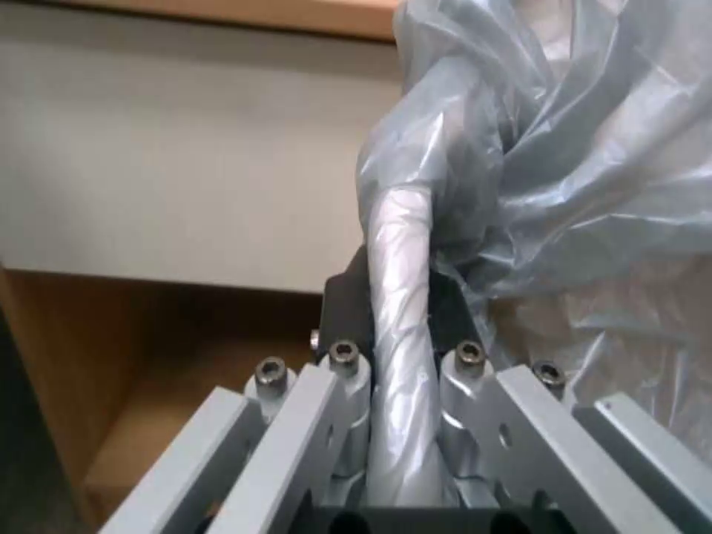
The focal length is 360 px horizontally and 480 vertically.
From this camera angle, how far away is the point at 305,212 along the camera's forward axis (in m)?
0.257

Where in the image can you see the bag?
(401, 245)

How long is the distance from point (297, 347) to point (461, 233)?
44.6 cm

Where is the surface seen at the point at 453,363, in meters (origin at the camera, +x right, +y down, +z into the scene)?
(0.027, 0.020, 0.099)

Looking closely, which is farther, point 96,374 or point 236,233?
point 96,374

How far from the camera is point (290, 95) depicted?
0.740 ft

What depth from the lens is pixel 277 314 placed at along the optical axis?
0.612 meters

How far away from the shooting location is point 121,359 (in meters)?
0.443

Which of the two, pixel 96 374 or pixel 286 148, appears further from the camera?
pixel 96 374

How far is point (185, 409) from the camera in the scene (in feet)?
1.530

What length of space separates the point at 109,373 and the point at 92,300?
8.1cm

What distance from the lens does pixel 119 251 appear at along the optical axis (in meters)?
0.267

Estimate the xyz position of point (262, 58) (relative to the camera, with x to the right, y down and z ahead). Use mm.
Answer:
(-57, -94, 216)

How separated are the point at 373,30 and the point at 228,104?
0.098m

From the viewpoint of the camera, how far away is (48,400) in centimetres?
33.5

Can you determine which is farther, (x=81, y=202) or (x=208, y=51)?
(x=81, y=202)

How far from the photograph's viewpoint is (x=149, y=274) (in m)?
0.276

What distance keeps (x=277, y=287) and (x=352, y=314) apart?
17.9 centimetres
